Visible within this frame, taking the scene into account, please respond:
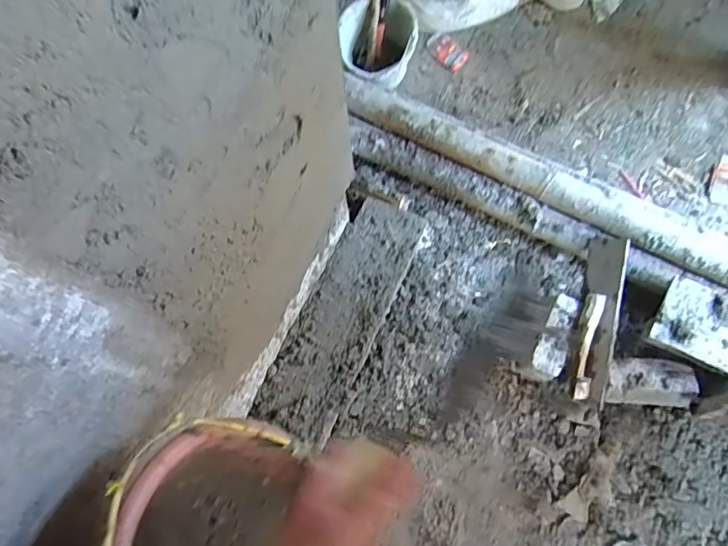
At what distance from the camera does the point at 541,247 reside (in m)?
1.41

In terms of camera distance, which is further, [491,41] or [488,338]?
[491,41]

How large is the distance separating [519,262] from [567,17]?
0.84m

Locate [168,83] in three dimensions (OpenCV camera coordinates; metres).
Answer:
(-0.164, -0.160, 0.438)

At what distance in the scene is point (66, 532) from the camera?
0.60 metres

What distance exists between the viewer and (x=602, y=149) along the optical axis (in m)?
1.52

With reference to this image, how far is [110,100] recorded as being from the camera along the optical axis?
1.255 ft

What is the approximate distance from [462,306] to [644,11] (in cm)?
113.4

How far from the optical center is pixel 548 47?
1.63 meters

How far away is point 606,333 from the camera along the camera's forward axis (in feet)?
3.99

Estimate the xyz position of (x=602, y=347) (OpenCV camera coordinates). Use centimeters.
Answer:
(55.8, 17.5, 121.9)

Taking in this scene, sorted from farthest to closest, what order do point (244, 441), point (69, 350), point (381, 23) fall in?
point (381, 23) → point (244, 441) → point (69, 350)

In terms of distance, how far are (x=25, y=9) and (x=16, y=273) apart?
177mm

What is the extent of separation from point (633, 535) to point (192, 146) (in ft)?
4.27

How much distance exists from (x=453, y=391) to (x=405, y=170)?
0.59m

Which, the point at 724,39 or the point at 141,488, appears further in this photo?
the point at 724,39

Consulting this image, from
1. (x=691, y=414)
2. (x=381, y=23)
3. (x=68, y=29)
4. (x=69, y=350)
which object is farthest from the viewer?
(x=381, y=23)

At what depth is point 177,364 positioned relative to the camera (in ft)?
2.28

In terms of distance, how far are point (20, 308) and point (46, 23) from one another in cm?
20.3

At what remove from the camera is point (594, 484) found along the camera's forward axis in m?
1.24

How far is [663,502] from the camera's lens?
1224 millimetres

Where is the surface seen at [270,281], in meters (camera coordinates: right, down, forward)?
(-0.161, 0.015, 0.892)

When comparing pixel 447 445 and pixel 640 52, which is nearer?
pixel 447 445
